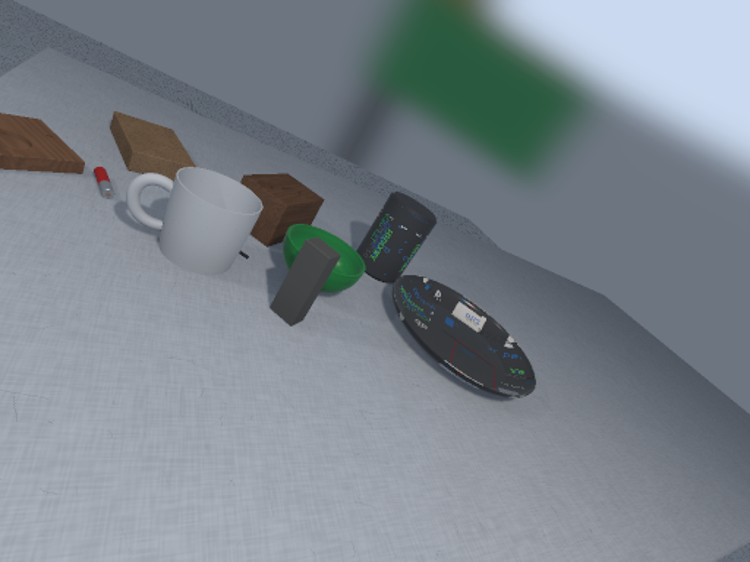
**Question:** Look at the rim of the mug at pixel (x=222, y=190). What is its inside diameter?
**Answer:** 72 mm

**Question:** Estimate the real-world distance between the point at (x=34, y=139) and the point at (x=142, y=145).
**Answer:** 99 mm

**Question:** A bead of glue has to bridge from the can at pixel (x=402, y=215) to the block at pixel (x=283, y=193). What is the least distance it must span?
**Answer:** 74 mm

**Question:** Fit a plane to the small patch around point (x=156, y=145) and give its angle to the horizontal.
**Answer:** 0°

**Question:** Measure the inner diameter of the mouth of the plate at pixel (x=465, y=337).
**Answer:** 214 mm

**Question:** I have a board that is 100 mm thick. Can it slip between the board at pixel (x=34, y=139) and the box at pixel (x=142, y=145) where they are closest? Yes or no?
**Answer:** no

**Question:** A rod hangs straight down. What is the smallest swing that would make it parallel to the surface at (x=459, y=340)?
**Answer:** 90°

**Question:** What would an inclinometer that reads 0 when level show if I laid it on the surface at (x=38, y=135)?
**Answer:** 0°

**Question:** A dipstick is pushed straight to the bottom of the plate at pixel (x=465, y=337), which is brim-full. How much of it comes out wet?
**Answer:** 22 mm

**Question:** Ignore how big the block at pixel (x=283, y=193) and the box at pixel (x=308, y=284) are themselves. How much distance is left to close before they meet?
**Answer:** 101 mm

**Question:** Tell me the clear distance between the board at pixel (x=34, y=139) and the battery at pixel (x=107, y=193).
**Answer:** 9 mm

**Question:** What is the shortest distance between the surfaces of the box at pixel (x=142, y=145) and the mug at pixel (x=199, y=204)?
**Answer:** 110 mm

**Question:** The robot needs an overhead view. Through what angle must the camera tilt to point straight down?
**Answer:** 66°

